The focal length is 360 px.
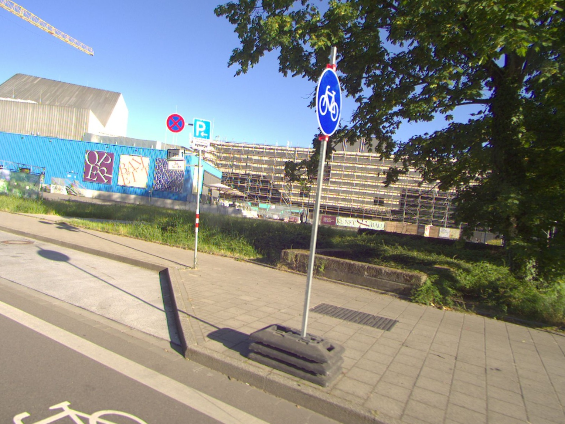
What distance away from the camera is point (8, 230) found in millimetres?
11213

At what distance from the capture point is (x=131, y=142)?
2258 inches

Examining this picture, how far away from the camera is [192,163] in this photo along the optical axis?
170 ft

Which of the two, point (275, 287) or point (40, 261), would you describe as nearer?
point (275, 287)

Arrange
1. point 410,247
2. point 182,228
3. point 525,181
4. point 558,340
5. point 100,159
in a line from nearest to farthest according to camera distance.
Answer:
1. point 558,340
2. point 525,181
3. point 182,228
4. point 410,247
5. point 100,159

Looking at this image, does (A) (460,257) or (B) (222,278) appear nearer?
(B) (222,278)

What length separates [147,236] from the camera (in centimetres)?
1212

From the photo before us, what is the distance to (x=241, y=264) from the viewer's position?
9.31 meters

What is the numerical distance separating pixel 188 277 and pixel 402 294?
432 cm

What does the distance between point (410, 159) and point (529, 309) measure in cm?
411

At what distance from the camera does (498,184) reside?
8.48 metres

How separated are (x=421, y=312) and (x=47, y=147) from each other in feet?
195

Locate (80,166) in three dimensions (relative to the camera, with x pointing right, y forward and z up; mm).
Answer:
(-29525, 51516, 6343)

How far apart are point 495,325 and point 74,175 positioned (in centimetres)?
5712

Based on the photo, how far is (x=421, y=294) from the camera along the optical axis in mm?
7174

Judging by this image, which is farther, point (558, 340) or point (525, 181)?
point (525, 181)

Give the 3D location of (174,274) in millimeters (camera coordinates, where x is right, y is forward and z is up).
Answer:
(-2230, 7359, -1242)

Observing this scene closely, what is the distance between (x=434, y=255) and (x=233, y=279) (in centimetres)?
719

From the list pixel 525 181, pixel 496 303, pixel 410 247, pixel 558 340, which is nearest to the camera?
pixel 558 340

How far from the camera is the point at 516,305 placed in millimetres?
7048

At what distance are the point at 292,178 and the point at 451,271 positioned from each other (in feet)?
14.4

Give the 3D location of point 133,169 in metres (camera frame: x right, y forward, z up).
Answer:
(-21.40, 51.20, 5.89)

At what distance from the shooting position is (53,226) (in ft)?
41.9
